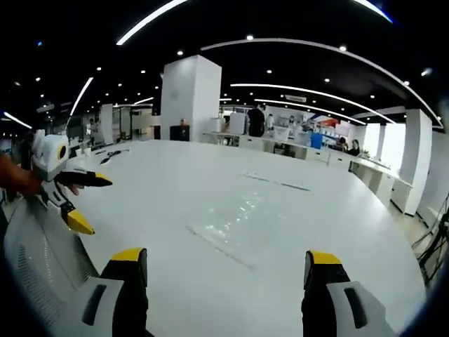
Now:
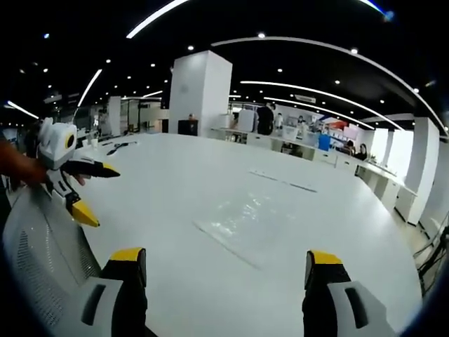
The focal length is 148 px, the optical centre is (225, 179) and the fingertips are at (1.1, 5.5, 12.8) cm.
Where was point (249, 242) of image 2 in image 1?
[243, 243]
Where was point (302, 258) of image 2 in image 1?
[300, 258]
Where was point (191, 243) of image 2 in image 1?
[185, 246]
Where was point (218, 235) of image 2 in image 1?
[211, 237]
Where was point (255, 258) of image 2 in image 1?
[250, 258]
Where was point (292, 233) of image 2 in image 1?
[286, 233]
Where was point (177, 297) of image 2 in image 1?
[175, 299]
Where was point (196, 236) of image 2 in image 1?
[190, 239]
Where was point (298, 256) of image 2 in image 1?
[293, 256]
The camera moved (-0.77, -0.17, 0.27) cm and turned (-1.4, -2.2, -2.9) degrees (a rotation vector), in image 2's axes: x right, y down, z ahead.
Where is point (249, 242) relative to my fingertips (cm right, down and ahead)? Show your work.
In image 1: (243, 243)
Lens distortion: small
With the camera's turn undone = (243, 243) rotated by (1.4, 2.2, 2.9) degrees = (245, 240)
Shift in x = 245 - 249 = -4 px, too small to triangulate
Depth ≈ 25.9 cm
Right of the camera ≈ 4.6 cm
Down from the camera ≈ 11.9 cm
Offset = (right, down, depth) - fingertips = (4.6, 11.9, 25.9) - (1.1, 5.5, 12.8) = (3.5, 6.4, 13.1) cm
Would the fingertips close on that exact spot? no
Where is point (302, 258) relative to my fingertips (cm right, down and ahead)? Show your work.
In image 1: (300, 258)
Lens distortion: too large to triangulate
Depth ≈ 21.9 cm
Right of the camera ≈ 14.3 cm
Down from the camera ≈ 14.7 cm
Offset = (right, down, depth) - fingertips = (14.3, 14.7, 21.9) - (1.1, 5.5, 12.8) = (13.2, 9.2, 9.1) cm
Would the fingertips close on that exact spot? no
